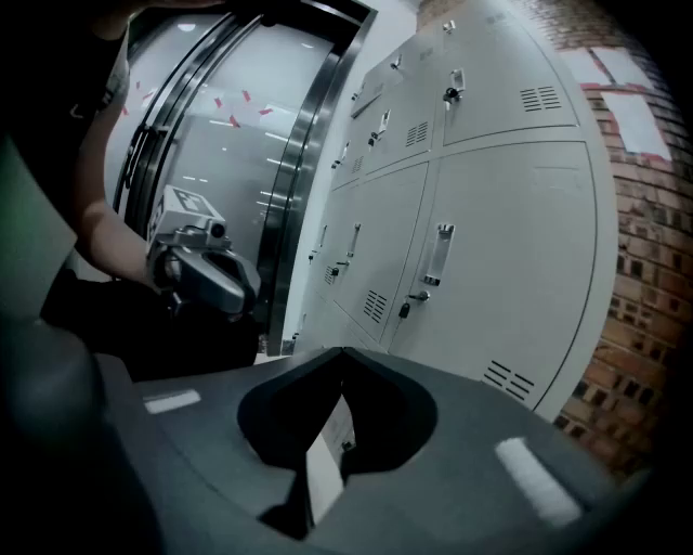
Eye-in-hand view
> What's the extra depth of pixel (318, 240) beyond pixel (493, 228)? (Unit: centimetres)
62.4
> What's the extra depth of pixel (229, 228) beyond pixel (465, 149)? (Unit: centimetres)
57.8
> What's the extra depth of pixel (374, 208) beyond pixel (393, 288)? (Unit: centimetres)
10.1
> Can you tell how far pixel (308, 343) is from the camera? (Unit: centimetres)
74.8
